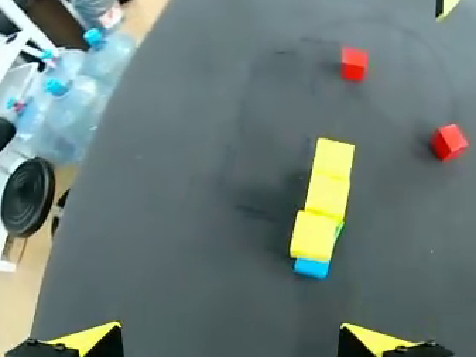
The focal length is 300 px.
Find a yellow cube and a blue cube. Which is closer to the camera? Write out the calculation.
Yellow cube: pixel (314, 237), depth ≈ 20.9 cm
Blue cube: pixel (310, 268), depth ≈ 26.1 cm
Comparison: 20.9 < 26.1
Answer: yellow cube
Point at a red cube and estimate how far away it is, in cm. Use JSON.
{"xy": [448, 143], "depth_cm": 25.5}
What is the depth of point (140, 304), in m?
0.32
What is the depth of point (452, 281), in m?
0.25
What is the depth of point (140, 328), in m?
0.31
